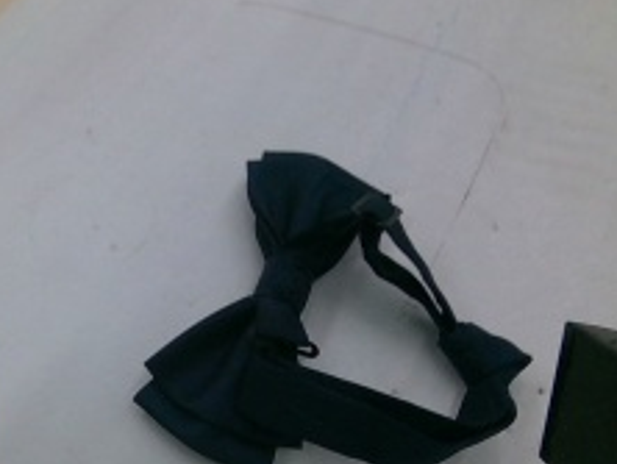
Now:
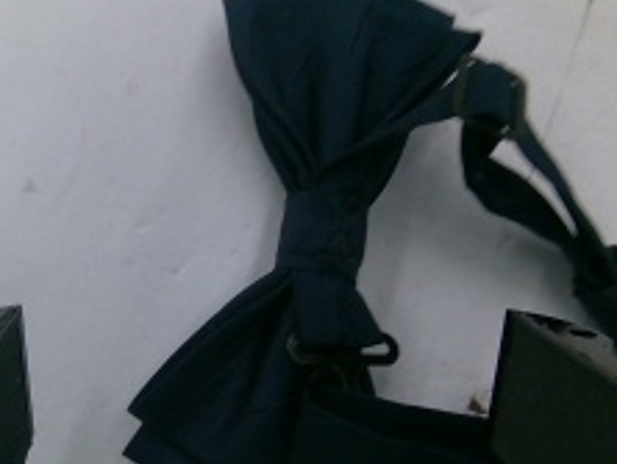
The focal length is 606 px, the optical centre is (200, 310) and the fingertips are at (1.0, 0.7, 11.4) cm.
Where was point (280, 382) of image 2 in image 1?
[242, 360]
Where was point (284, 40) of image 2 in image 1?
[276, 182]
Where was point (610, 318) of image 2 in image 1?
[453, 353]
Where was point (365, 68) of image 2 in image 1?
[322, 203]
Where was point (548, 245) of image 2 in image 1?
[424, 314]
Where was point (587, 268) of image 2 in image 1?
[444, 326]
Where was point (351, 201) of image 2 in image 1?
[300, 264]
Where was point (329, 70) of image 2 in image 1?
[297, 198]
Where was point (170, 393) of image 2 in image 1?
[171, 360]
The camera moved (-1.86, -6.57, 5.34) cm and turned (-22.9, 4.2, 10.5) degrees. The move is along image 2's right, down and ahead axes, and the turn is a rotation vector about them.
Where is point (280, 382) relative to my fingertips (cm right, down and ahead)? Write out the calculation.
In image 1: (242, 360)
Lens distortion: small
Without the rotation = (242, 360) rotated by (22.9, -4.2, -10.5) degrees = (184, 108)
Shift in y = 108 - 382 = -274 px
Pixels from centre = 108 - 310 = -202 px
Depth = (focal length × move down - pixels from centre × move ahead) / shift = (606 × (-6.57) - (-202) × 5.34) / (-274) = (-3981.42 - (-1078.68)) / (-274) = -2902.74 / (-274) = 10.6 cm
Right of the camera = (x - centre x) × depth / focal length = (280 - 200) × 10.6 / 606 = 1.4 cm
Down from the camera = (y - centre y) × depth / focal length = (382 - 310) × 10.6 / 606 = 1.3 cm
From the fingertips = (right, down, depth) - fingertips = (1.4, 1.3, 10.6) - (1.0, 0.7, 11.4) = (0.4, 0.6, -0.8) cm
Between the fingers? yes
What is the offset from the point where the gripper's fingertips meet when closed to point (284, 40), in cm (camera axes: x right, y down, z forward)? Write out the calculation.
In image 1: (276, 182)
Lens distortion: small
Without the rotation = (276, 182) rotated by (22.9, -4.2, -10.5) degrees = (187, -119)
Shift in y = -119 - 40 = -159 px
Pixels from centre = -119 - 310 = -429 px
Depth = (focal length × move down - pixels from centre × move ahead) / shift = (606 × (-6.57) - (-429) × 5.34) / (-159) = (-3981.42 - (-2290.86)) / (-159) = -1690.56 / (-159) = 10.6 cm
Right of the camera = (x - centre x) × depth / focal length = (284 - 200) × 10.6 / 606 = 1.5 cm
Down from the camera = (y - centre y) × depth / focal length = (40 - 310) × 10.6 / 606 = -4.7 cm
From the fingertips = (right, down, depth) - fingertips = (1.5, -4.7, 10.6) - (1.0, 0.7, 11.4) = (0.5, -5.4, -0.8) cm
Between the fingers? no
